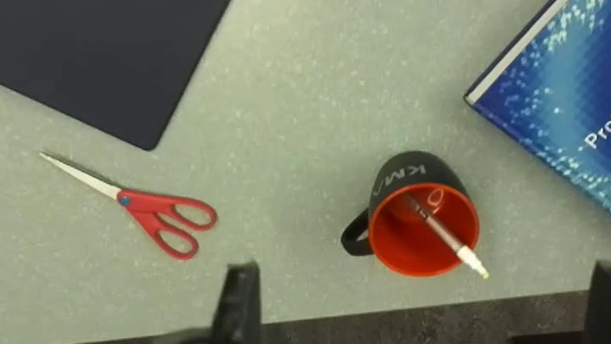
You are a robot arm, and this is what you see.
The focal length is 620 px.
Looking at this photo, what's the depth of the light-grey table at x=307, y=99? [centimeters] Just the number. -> 54.8
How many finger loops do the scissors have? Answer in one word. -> Two
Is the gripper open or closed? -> It is open.
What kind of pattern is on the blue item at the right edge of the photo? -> It has a scatter of pale speckles over the blue.
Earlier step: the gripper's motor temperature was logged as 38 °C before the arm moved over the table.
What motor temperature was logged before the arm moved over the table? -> The logged motor temperature was 38 °C.
